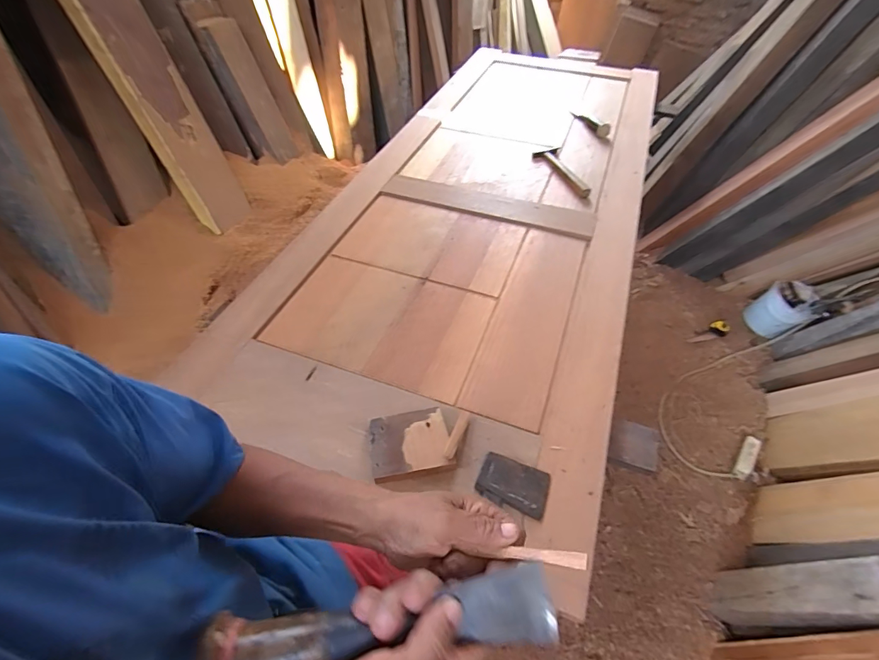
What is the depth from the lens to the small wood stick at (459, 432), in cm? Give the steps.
Edge pixels: (466, 412), (447, 459)
True span across the line of sight ~ 8.6 cm
Span in the image = sqrt((466 - 447)**2 + (459 - 412)**2) = 51 px
Focal length ~ 420 px
Depth = focal length * true span / span in the image = 420 * 8.6 / 51 = 70.8 cm
